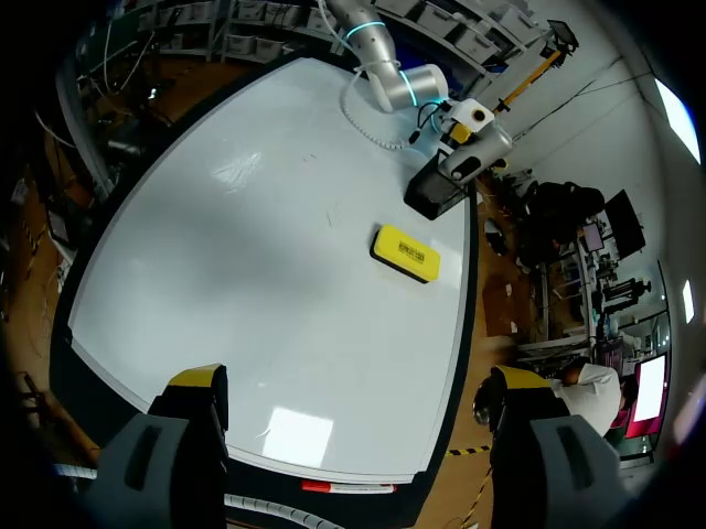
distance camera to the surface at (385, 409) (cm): 27.1
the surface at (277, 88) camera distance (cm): 38.4
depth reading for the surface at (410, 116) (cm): 53.6
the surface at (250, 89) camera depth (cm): 35.5
